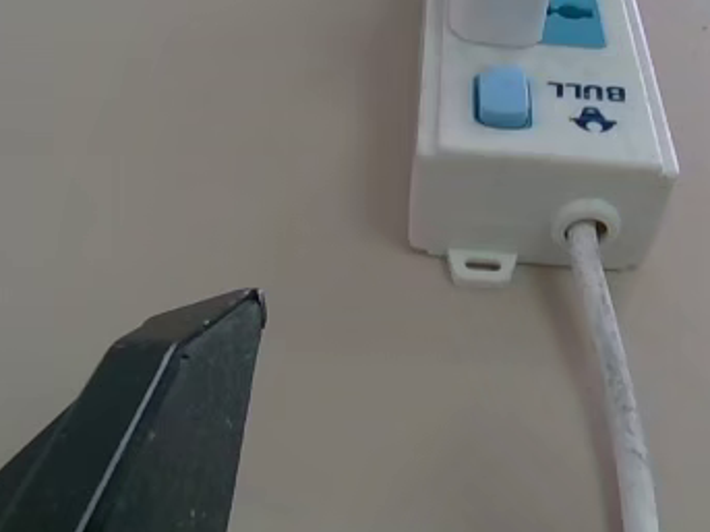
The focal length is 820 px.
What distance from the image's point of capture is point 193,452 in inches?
3.11

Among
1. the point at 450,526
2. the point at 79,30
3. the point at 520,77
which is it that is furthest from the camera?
the point at 79,30

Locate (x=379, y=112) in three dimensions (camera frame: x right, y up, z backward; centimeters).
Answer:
(0.7, 4.3, -22.8)

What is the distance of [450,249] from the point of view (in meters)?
0.19

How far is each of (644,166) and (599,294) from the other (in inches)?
1.16

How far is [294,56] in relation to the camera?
0.24m

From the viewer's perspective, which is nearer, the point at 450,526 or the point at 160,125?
the point at 450,526

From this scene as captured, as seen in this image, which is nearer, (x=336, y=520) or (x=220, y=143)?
(x=336, y=520)

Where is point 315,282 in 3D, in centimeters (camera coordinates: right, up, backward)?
(-0.8, -0.4, -18.8)

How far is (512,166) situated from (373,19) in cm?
10.6

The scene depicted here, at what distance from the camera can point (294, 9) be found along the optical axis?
25.9cm

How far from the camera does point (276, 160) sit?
0.21 meters

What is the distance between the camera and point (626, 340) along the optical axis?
0.18m

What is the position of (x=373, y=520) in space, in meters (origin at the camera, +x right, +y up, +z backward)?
(0.004, -0.046, -0.149)

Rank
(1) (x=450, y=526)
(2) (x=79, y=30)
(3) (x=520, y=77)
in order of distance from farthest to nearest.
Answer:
(2) (x=79, y=30)
(3) (x=520, y=77)
(1) (x=450, y=526)

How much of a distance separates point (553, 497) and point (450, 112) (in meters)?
0.09

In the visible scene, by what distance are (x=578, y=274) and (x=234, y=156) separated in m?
0.09

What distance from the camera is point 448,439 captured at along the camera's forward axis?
0.16m

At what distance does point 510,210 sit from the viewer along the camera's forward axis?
0.18 meters

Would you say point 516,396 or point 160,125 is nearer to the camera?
point 516,396

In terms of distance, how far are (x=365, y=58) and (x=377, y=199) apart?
0.06 meters

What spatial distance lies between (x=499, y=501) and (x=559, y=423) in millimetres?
23

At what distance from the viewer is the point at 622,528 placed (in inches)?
5.83
